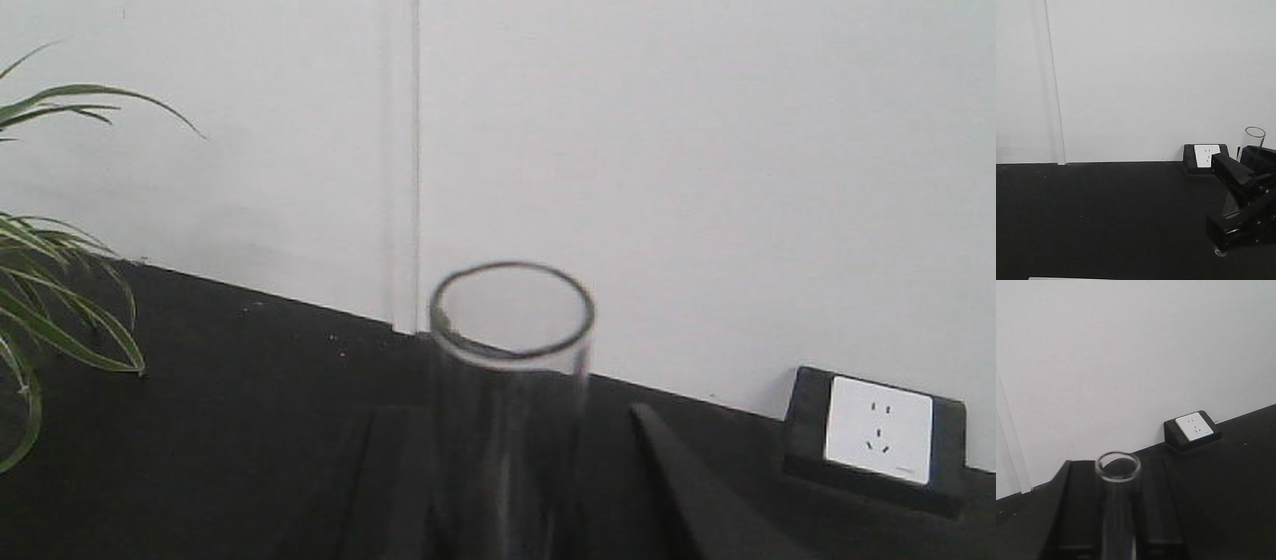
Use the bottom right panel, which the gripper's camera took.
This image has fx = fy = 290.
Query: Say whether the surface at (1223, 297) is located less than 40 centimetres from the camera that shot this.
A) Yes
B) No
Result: B
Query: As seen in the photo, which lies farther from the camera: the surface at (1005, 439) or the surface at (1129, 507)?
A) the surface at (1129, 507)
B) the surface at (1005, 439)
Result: B
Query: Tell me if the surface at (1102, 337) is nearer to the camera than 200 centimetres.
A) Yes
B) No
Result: A
